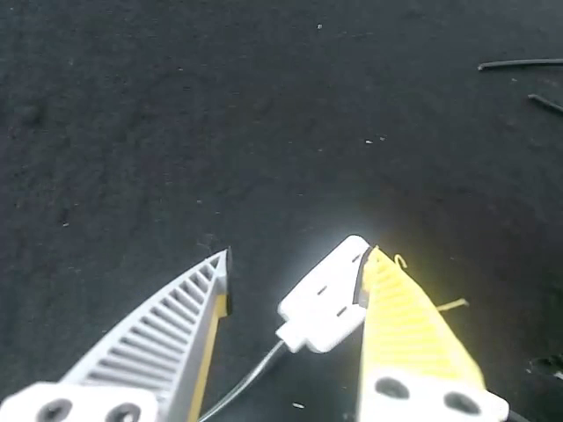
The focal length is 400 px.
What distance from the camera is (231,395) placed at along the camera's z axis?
164 mm

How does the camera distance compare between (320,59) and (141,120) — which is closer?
(141,120)

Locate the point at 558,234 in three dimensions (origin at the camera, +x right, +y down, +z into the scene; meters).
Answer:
(0.156, 0.016, 0.217)

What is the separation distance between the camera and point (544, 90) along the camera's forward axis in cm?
26.3

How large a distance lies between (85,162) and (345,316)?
0.14m

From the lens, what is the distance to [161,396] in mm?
75

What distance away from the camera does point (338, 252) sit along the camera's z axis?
179 mm

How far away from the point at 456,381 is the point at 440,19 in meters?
0.27

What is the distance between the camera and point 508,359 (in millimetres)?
185

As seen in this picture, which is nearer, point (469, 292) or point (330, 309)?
point (330, 309)

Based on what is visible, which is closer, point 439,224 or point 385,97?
point 439,224

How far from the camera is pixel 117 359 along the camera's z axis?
82 mm

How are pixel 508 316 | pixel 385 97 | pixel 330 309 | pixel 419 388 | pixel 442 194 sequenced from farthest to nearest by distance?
pixel 385 97, pixel 442 194, pixel 508 316, pixel 330 309, pixel 419 388

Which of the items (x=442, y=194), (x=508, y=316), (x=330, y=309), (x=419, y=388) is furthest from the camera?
(x=442, y=194)

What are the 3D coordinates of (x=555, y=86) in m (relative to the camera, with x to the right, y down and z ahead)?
(0.190, -0.079, 0.266)

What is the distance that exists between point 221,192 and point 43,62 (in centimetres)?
12.5

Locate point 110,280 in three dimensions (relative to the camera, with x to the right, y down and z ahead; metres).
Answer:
(-0.070, 0.033, 0.176)

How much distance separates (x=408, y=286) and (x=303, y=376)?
8.7cm

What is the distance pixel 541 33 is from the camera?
28.7cm

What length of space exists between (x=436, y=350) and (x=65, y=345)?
145 millimetres

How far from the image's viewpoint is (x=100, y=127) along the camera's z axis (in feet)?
0.68

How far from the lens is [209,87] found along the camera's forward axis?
0.751 ft

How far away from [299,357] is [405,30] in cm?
22.2
